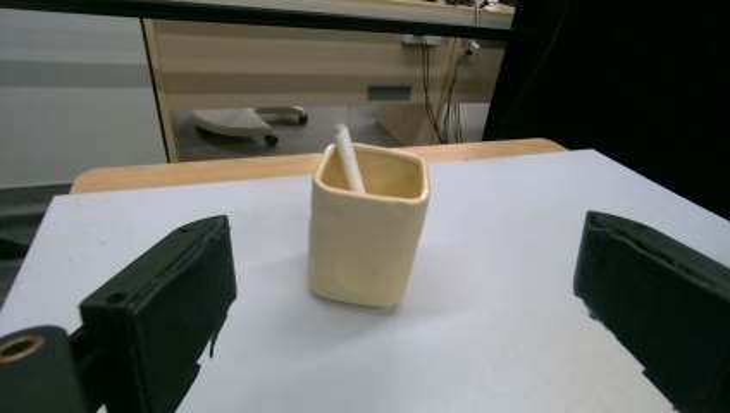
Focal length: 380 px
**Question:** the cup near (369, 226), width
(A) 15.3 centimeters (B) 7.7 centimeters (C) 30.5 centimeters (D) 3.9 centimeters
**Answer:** (B)

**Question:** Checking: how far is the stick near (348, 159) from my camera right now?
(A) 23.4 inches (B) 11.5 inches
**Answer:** (B)

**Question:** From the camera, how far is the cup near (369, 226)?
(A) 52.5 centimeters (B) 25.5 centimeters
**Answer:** (B)

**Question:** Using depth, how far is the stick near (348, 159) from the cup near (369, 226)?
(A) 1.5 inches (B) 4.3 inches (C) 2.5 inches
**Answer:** (C)

